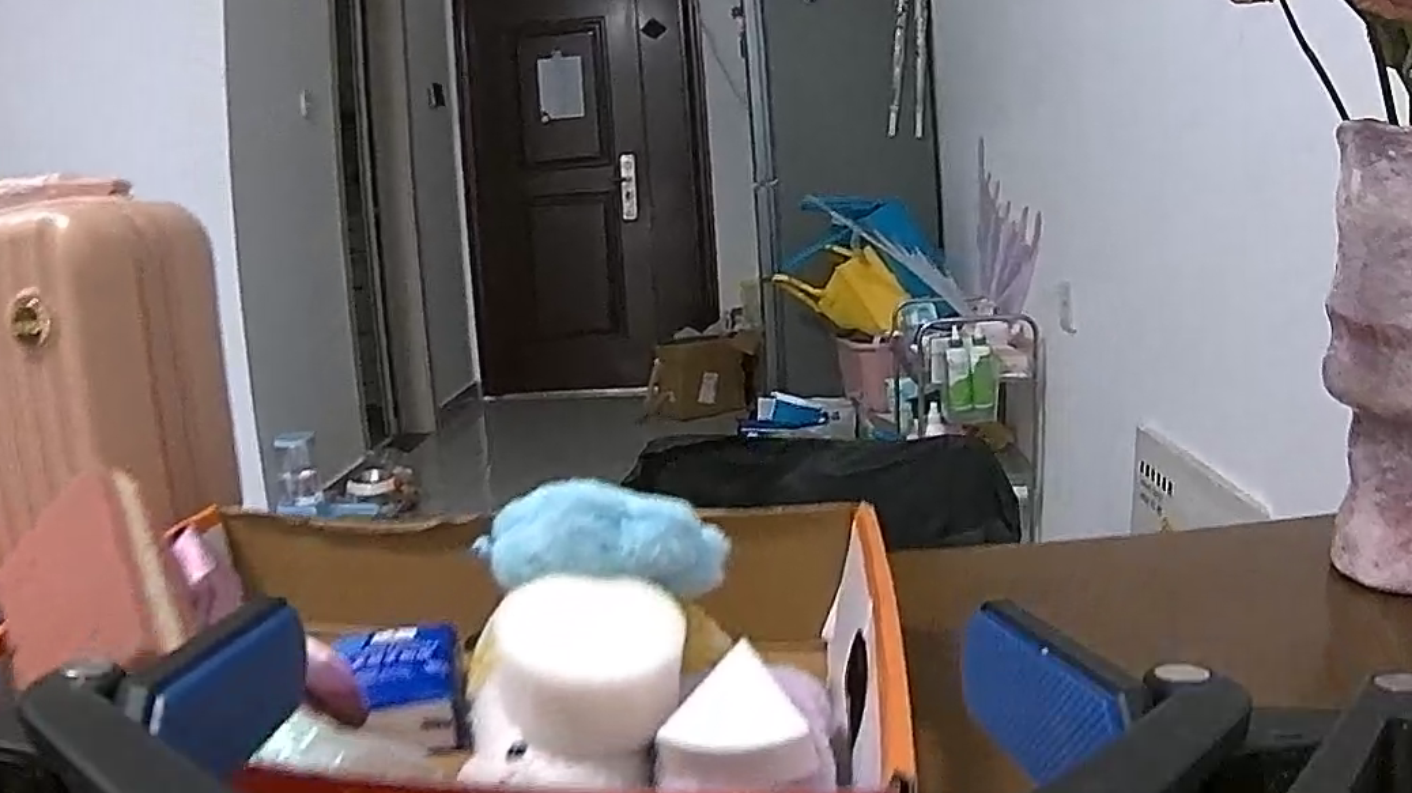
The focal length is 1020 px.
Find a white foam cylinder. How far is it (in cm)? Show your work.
Location: (585, 656)
Opposite edges: (496, 662), (679, 674)
Span in the image = √((679 − 496)² + (674 − 662)²) = 183 px
Physical span ≈ 5.6 cm
Distance from the camera = focal length × physical span ÷ span in the image = 1020 × 5.6 ÷ 183 = 31.2 cm
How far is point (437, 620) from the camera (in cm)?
48.3
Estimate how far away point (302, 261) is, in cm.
313.4
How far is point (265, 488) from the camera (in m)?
2.867
